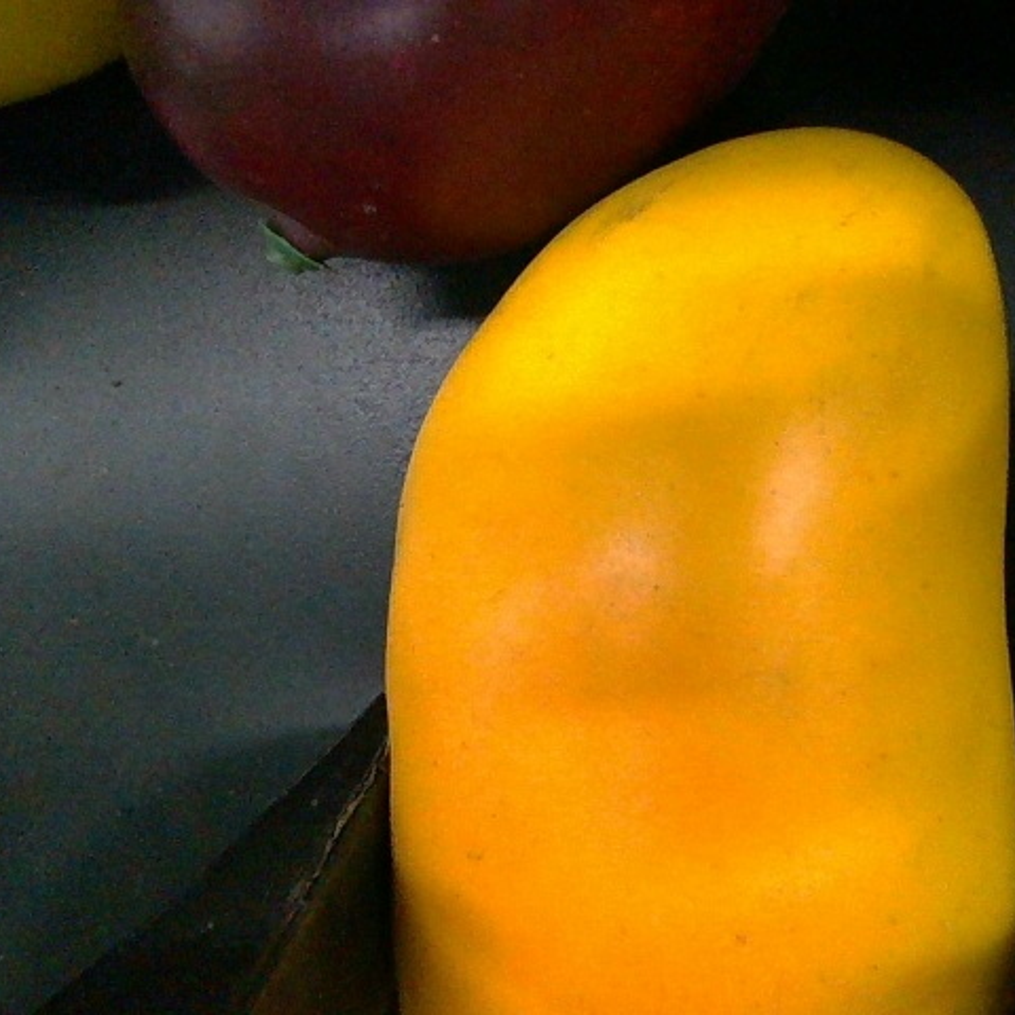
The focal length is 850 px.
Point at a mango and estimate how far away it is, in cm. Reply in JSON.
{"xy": [703, 612], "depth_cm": 6.3}
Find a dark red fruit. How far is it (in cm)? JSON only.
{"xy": [451, 104], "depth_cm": 6.5}
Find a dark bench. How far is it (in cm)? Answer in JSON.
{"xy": [132, 527], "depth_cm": 11.8}
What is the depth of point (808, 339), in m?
0.065
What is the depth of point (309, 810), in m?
0.075
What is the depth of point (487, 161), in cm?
6.9
